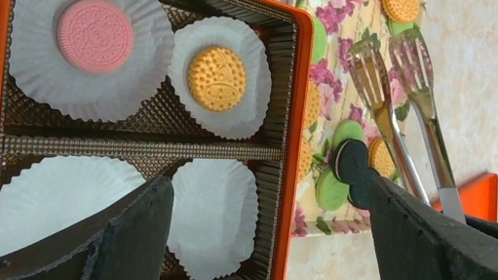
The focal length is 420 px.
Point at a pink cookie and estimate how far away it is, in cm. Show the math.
Pixel: (94, 23)
Endpoints: (58, 36), (133, 36)
Apparent span = 133 − 58 = 75 px
True span ≈ 4.3 cm
Depth = focal length × true span / apparent span = 420 × 4.3 / 75 = 24.1 cm
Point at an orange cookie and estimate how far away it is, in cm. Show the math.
Pixel: (217, 79)
Endpoints: (217, 47), (217, 111)
Apparent span = 111 − 47 = 64 px
True span ≈ 4.7 cm
Depth = focal length × true span / apparent span = 420 × 4.7 / 64 = 30.8 cm
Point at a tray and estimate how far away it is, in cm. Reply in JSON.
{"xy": [22, 131], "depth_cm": 21.7}
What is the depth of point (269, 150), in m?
0.317
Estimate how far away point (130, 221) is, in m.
0.106
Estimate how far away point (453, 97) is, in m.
0.614
